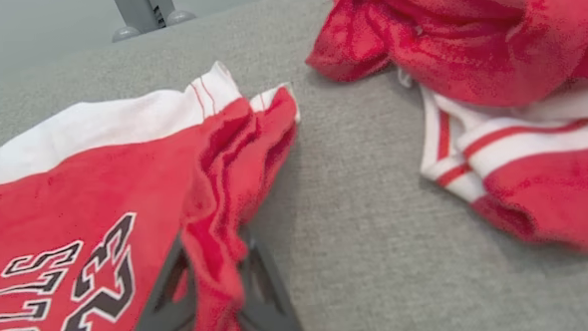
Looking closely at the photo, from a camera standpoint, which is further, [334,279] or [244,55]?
[244,55]

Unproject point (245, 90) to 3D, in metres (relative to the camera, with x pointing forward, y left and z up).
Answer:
(0.219, 0.022, 0.033)

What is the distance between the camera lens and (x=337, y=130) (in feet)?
0.61

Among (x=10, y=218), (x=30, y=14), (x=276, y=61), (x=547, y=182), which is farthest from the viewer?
(x=30, y=14)

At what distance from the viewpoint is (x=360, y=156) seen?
6.86 inches

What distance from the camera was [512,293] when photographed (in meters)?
0.13

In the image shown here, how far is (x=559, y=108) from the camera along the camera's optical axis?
15.1 cm

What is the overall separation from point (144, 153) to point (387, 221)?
0.285ft

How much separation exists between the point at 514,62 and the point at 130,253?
11.9 centimetres

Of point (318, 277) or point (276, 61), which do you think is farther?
point (276, 61)

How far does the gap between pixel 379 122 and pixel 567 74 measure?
6.5cm

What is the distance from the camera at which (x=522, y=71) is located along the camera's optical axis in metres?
0.14

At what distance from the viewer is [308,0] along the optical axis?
0.962 feet

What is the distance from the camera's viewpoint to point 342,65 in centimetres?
20.1

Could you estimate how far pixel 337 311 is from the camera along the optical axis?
132mm

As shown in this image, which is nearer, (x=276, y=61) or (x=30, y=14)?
(x=276, y=61)

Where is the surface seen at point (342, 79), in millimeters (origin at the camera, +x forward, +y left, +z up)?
(207, -19, 35)

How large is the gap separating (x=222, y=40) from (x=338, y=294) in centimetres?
17.7

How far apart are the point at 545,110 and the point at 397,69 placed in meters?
0.07

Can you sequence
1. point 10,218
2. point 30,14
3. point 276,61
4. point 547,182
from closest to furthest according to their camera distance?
point 547,182
point 10,218
point 276,61
point 30,14

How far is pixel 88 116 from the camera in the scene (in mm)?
190

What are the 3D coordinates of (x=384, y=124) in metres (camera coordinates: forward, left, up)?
(0.185, -0.032, 0.015)

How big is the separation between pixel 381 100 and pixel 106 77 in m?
0.15
